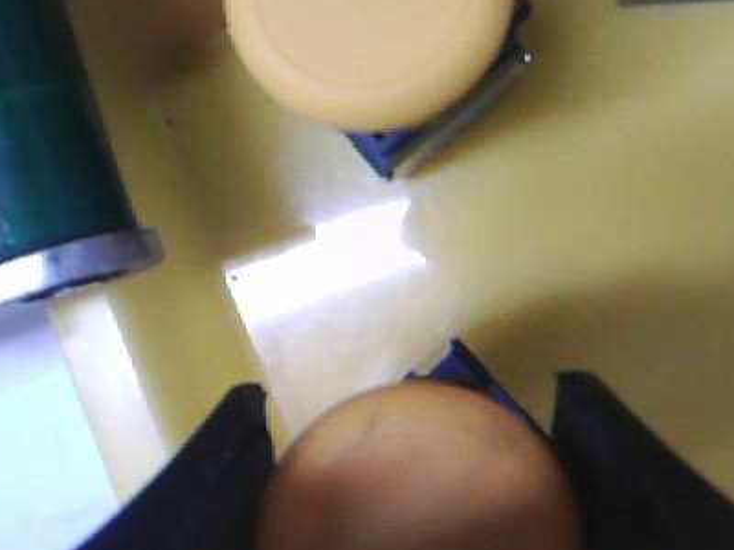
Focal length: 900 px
* **the yellow button at (422, 528) depth estimate (mm):** 96
* **the spot at pixel (384, 219) distance from the yellow button at (422, 528) (mm):** 104
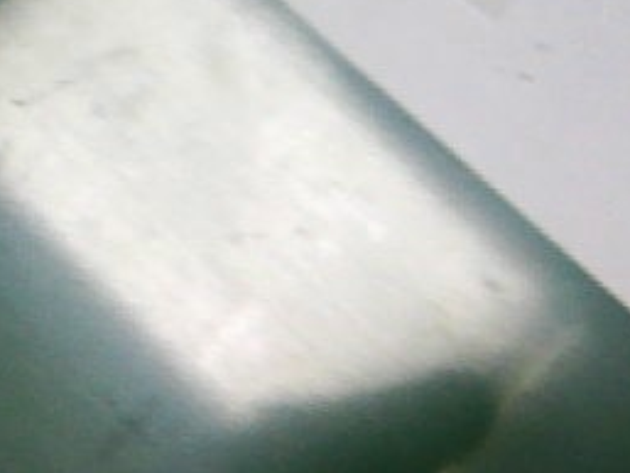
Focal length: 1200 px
* **the spot at pixel (479, 82) depth estimate (mm):** 307
* **the spot at pixel (626, 258) distance from the spot at pixel (243, 452) (mm):** 120
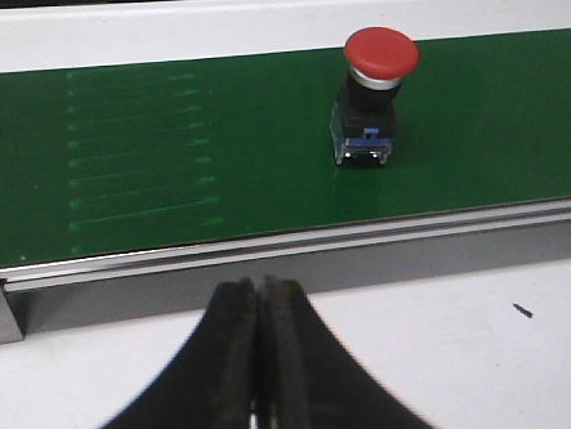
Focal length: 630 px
* **the red button at (371, 97) depth estimate (mm):** 327
* **the spot at pixel (554, 40) distance from the red button at (371, 97) (mm):** 209
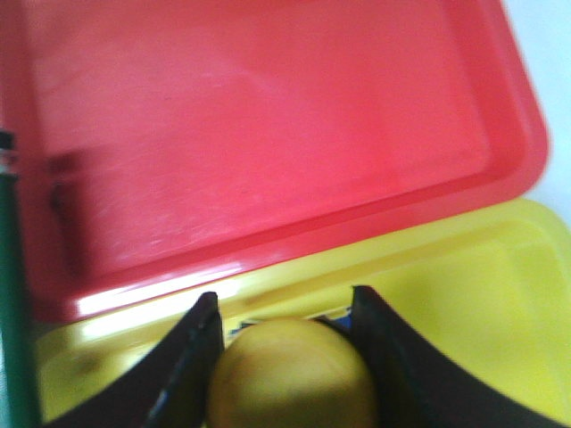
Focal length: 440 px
* **the yellow tray at (464, 304) depth estimate (mm):** 277
* **the spot at pixel (428, 387) distance from the yellow button at (293, 369) (mm):** 33
